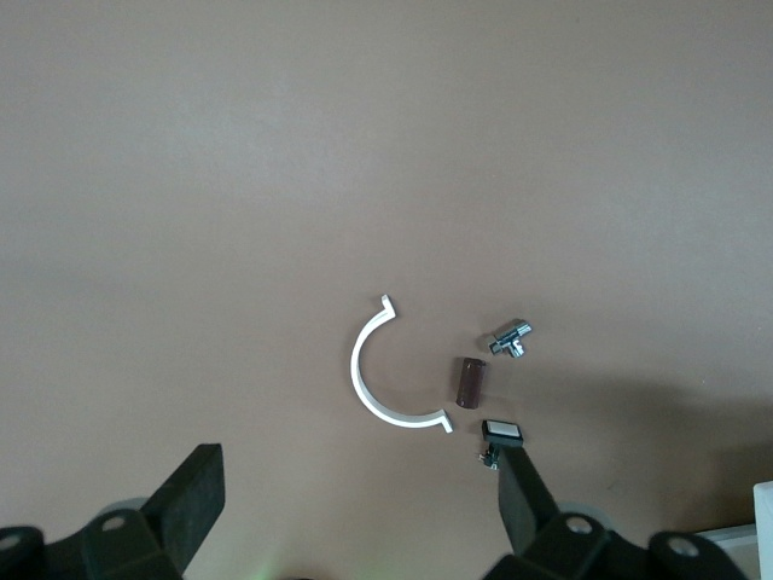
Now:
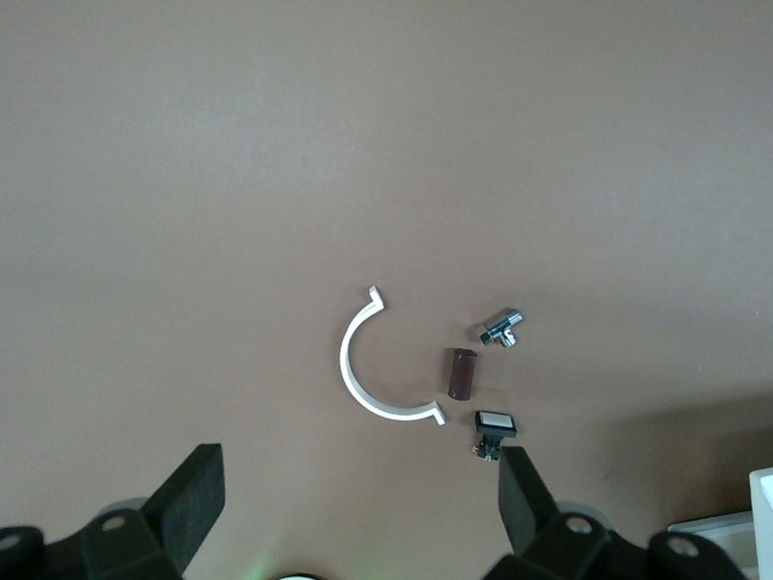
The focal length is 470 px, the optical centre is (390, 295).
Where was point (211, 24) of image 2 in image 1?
[234, 36]
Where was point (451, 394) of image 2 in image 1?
[459, 403]
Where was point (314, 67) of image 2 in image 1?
[333, 79]
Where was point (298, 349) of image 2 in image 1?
[309, 355]
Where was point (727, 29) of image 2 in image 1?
[734, 54]
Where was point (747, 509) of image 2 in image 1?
[749, 522]
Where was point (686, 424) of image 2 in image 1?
[690, 437]
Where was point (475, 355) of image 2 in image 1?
[484, 365]
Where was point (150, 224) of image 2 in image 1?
[166, 228]
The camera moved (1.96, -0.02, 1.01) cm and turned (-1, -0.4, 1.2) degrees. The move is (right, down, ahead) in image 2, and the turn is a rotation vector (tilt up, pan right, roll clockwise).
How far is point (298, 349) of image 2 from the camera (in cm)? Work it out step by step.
Same point in image 1: (309, 355)
Lens distortion: small
Corrected for the turn = (309, 355) rotated by (1, 0.4, -1.2) degrees = (314, 348)
Parallax in x = 314 − 298 = 16 px
Pixels from centre = 314 − 390 = -76 px
Depth = (focal length × move right − pixels from centre × move ahead) ÷ parallax = (470 × 1.96 − (-76) × 1.01) ÷ 16 = (921.2 − (-76.76)) ÷ 16 = 997.96 ÷ 16 = 62.4 cm
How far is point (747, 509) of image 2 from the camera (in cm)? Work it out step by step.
Same point in image 1: (749, 522)
Lens distortion: small
Corrected for the turn = (749, 522) rotated by (1, 0.4, -1.2) degrees = (756, 506)
Parallax in x = 756 − 747 = 9 px, too small to triangulate
Depth by eye ≈ 64.7 cm
